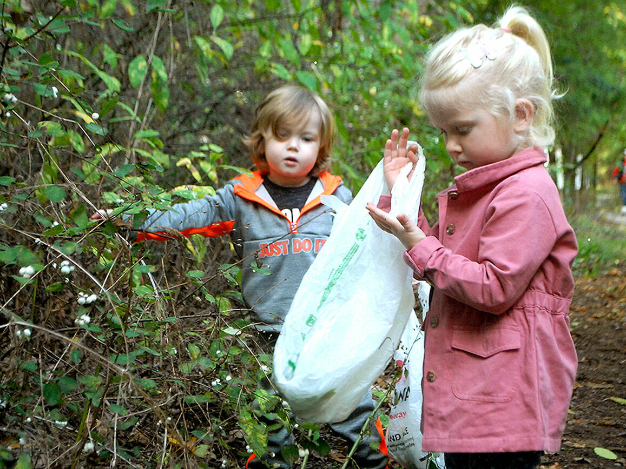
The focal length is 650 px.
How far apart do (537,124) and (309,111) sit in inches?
43.0

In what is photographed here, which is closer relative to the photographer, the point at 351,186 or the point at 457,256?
the point at 457,256

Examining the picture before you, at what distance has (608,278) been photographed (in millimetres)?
7001

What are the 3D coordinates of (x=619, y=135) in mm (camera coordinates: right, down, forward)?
(8842, -2867, 18816)

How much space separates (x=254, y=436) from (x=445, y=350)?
26.6 inches

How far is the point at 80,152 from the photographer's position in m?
3.03

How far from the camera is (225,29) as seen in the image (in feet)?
14.1

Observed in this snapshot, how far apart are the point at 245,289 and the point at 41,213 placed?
36.6 inches

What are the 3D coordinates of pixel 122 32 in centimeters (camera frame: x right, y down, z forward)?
(-128, -135, 435)

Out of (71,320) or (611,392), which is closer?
(71,320)

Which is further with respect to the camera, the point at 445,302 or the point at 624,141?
the point at 624,141

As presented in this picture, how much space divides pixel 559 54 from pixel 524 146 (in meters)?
8.47

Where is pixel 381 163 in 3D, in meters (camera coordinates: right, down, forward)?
(0.25, -0.26, 2.36)

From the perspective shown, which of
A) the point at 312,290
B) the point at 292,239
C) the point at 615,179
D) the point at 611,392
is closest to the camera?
the point at 312,290

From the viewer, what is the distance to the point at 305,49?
3.98 metres

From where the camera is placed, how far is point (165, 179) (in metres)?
4.39

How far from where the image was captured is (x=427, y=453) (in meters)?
2.47

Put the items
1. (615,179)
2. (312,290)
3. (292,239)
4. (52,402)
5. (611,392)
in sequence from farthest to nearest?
1. (615,179)
2. (611,392)
3. (292,239)
4. (312,290)
5. (52,402)

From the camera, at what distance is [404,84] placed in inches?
216

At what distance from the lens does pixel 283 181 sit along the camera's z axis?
113 inches

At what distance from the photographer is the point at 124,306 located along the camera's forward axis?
6.45 ft

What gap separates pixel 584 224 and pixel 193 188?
955cm

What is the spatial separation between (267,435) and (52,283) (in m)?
0.86
